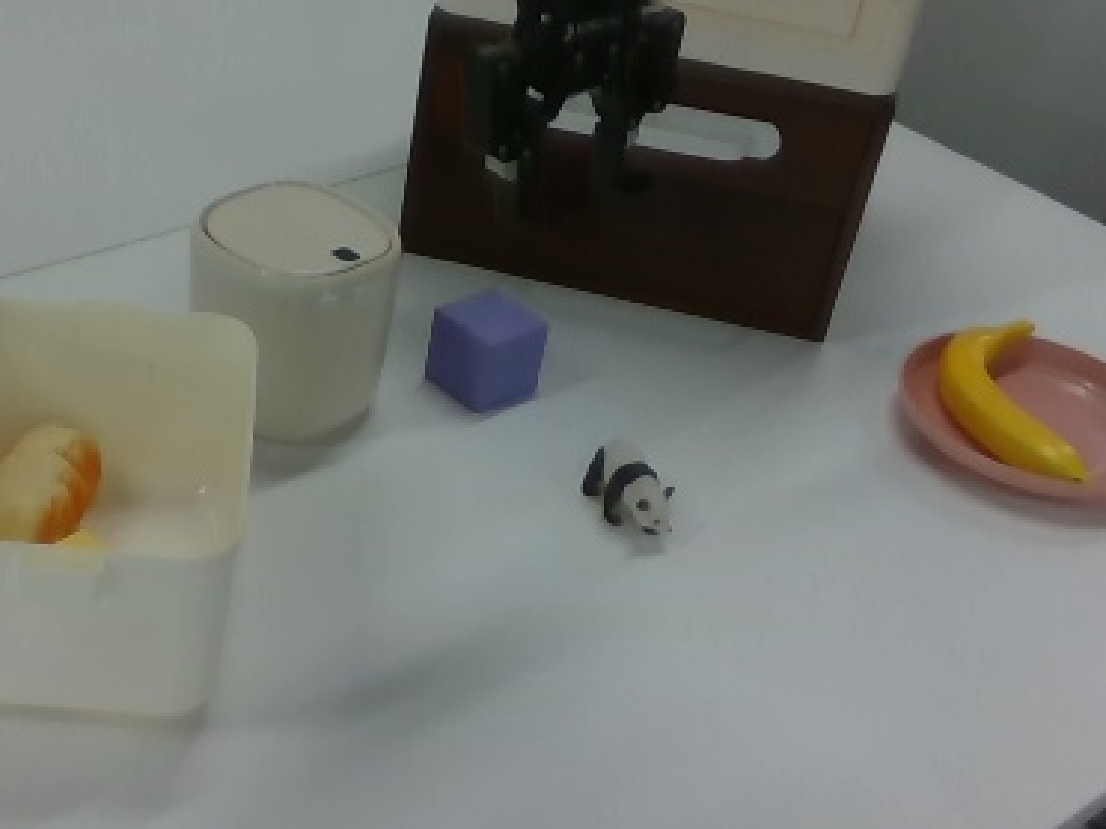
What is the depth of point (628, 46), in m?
0.99
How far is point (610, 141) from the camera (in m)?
1.03
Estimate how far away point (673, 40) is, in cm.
100.3
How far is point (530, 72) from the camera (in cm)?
97.1
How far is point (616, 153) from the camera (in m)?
1.02
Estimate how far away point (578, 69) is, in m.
0.96
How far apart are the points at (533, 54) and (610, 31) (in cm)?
5.3
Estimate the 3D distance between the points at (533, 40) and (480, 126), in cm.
5.6
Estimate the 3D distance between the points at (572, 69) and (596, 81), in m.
0.03
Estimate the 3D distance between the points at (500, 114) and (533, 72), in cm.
3.0
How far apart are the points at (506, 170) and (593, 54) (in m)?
0.08
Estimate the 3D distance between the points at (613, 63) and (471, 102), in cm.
8.2
